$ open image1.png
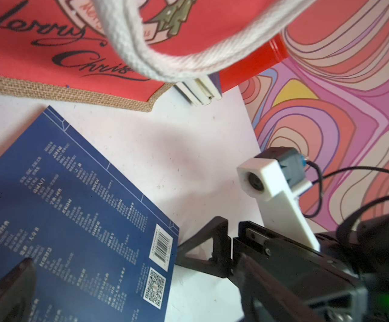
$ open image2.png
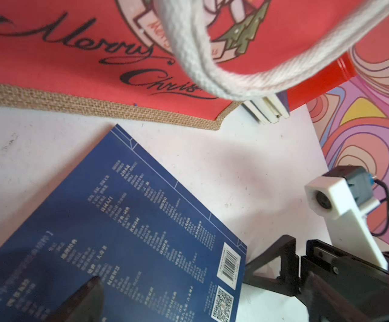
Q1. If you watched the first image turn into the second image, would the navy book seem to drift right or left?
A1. right

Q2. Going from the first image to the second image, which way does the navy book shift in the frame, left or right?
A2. right

